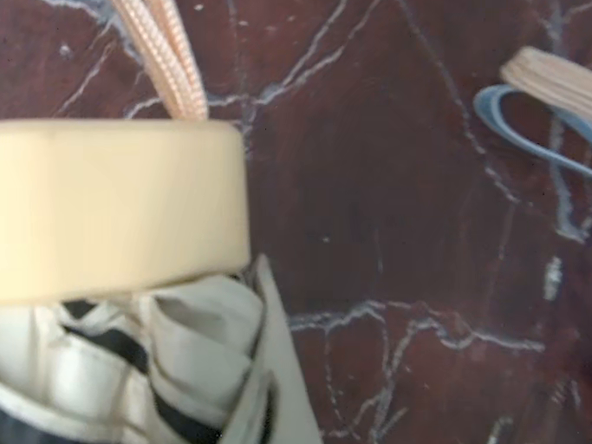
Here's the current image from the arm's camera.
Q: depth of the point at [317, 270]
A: approximately 7 inches
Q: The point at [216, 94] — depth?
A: approximately 6 inches
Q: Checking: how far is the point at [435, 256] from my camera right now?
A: approximately 7 inches
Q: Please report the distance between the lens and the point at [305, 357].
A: approximately 7 inches
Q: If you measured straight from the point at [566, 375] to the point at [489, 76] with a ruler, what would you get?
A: approximately 3 inches
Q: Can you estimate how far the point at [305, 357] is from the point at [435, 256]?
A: approximately 2 inches
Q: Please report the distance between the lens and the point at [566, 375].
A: approximately 8 inches
